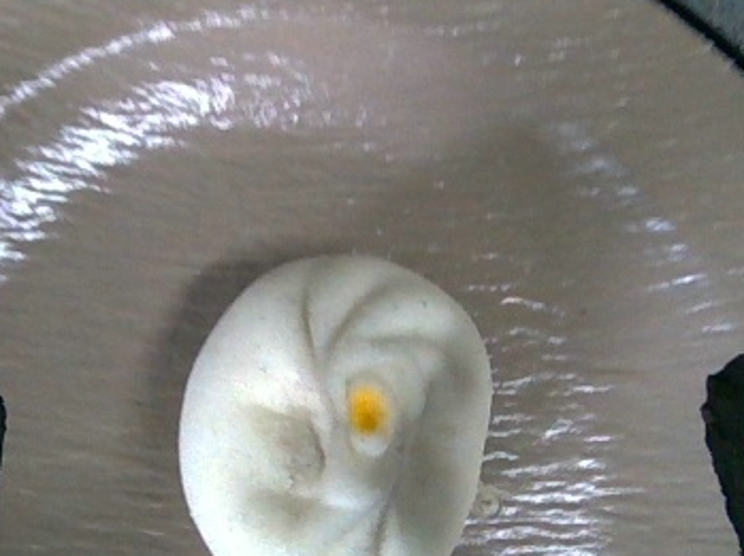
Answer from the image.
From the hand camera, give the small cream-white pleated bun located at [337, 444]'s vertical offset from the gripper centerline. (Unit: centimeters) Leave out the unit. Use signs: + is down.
2

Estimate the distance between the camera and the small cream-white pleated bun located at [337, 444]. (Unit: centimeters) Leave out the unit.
13

